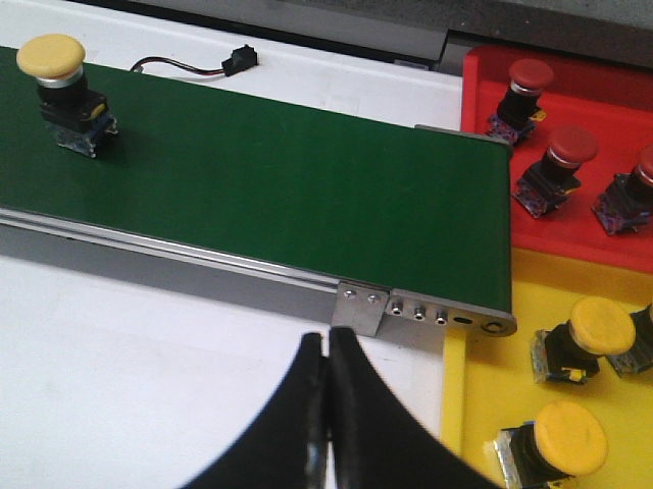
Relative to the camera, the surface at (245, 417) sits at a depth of 334 mm.
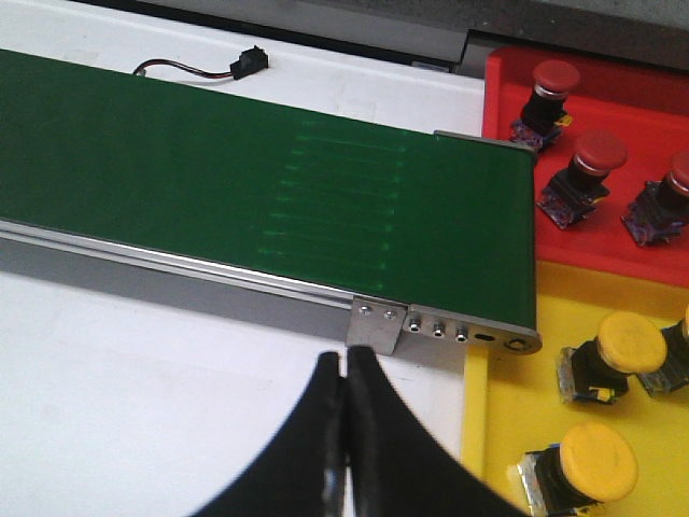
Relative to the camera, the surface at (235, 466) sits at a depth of 325 mm.
